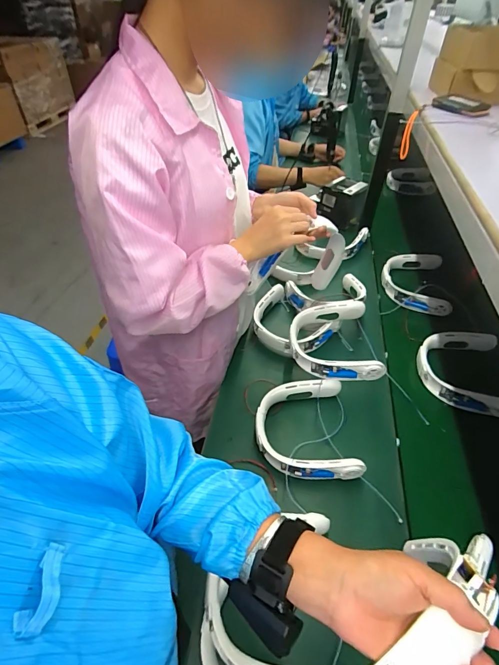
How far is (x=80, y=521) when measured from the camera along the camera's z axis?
0.229 metres

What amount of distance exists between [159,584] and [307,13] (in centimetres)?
62.3

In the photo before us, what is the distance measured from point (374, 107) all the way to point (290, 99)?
0.658 meters

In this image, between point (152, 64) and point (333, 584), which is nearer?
point (333, 584)

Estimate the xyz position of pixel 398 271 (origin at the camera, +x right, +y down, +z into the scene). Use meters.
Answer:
(0.515, -0.210, 1.253)

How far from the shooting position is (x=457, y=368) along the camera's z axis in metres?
0.928

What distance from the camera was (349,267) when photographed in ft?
3.971

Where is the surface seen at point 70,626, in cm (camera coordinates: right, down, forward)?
(-10.7, 17.5, 21.6)

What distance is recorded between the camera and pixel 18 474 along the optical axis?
0.652 ft

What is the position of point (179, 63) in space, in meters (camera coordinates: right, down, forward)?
(-0.104, -0.400, 0.540)

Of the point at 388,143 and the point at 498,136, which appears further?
the point at 388,143

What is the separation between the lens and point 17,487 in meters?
0.198

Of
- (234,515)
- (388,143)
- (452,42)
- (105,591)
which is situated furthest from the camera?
(388,143)

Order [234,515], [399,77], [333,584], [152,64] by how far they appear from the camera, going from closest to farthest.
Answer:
[333,584], [234,515], [152,64], [399,77]

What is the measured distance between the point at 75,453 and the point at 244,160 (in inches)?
25.64

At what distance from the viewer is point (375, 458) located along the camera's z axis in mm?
783

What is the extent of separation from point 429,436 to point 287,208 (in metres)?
0.580

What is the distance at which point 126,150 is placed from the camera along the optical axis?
450 mm

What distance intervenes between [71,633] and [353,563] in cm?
21.2

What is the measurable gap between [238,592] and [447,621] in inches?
7.18

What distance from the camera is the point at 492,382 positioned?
864mm

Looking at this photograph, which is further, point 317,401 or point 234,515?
point 317,401

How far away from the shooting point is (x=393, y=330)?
41.79 inches
